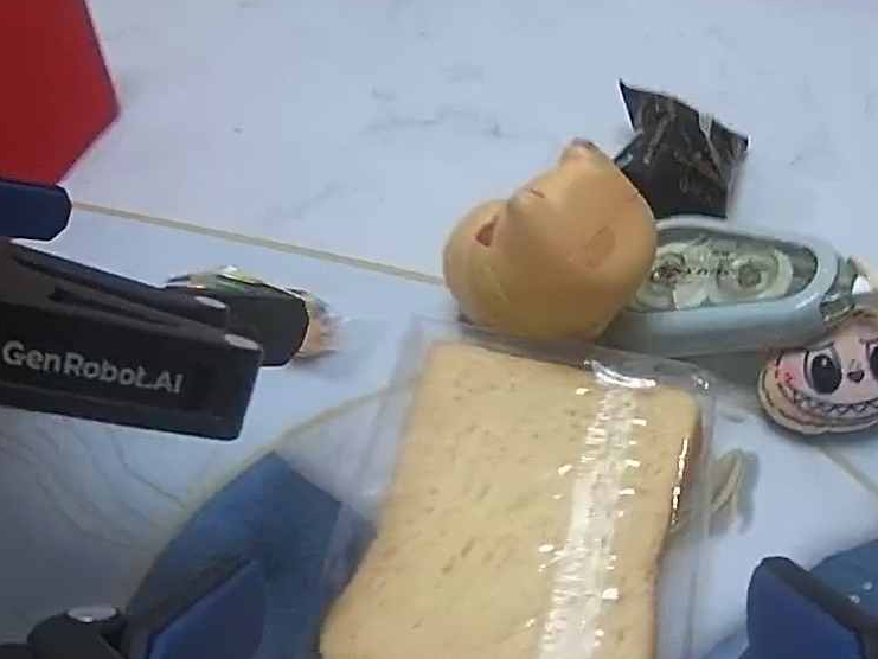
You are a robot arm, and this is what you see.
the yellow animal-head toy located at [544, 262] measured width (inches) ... 1.7
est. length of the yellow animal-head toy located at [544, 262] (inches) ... 2.4
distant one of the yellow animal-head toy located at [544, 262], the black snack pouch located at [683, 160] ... black snack pouch
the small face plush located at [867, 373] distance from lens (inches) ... 9.6
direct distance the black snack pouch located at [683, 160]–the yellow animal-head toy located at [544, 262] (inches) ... 3.9
